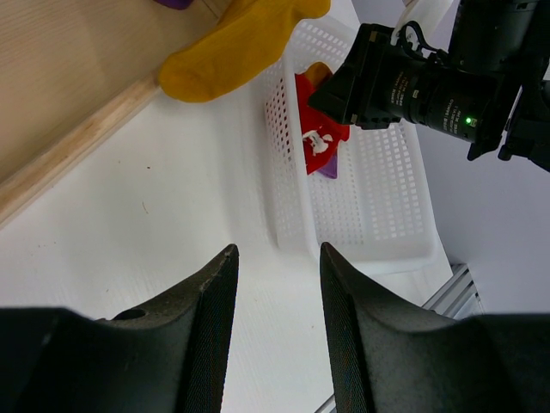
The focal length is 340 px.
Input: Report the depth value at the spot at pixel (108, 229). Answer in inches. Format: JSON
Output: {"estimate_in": 12.8}
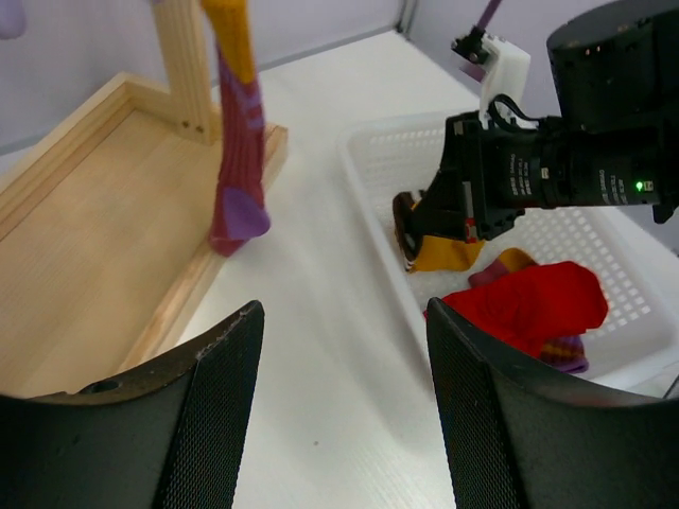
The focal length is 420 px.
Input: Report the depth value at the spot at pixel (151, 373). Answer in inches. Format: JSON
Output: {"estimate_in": 3.3}
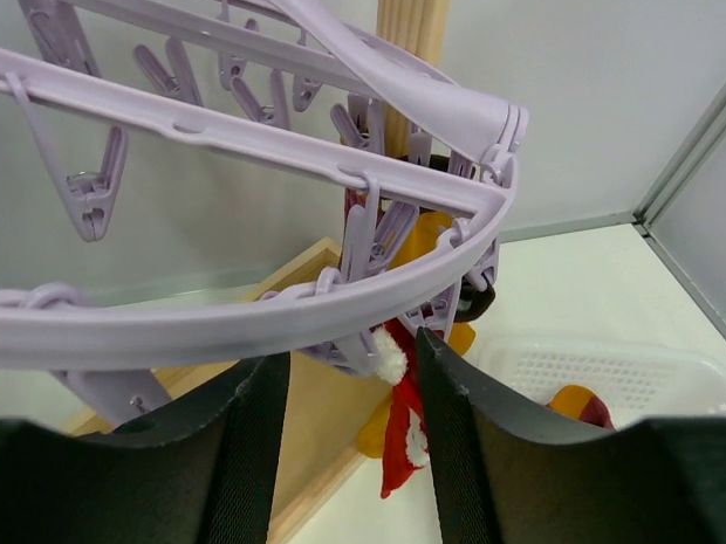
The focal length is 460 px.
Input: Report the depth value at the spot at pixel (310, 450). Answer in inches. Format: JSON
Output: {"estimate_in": 19.5}
